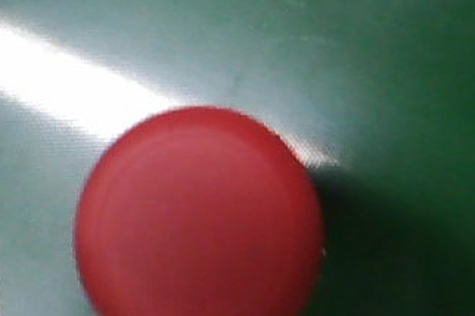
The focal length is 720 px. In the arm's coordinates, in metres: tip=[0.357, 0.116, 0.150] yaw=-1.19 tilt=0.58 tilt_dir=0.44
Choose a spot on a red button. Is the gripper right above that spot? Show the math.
Red button: pixel (199, 234)
Spot straight below the gripper: (254, 279)
Offset right in the image ≈ -0.008 m
Offset up in the image ≈ 0.007 m
Image right, in the arm's axes = (cos(yaw), sin(yaw)) = (cos(-1.19), sin(-1.19)) = (0.372, -0.928)
Image up, in the arm's axes = (-sin(yaw), cos(yaw)) = (0.928, 0.372)
Move = offset right × image right + offset up × image up = -0.008 × (0.372, -0.928) + 0.007 × (0.928, 0.372) = (0.004, 0.010) m
New position = tip + move = (0.357, 0.116) + (0.004, 0.010) = (0.361, 0.126) m
Distance to move = √(0.004² + 0.010²) = 0.011 m
Lined up (within 0.02 m)? 0.011 < 0.02, so yes
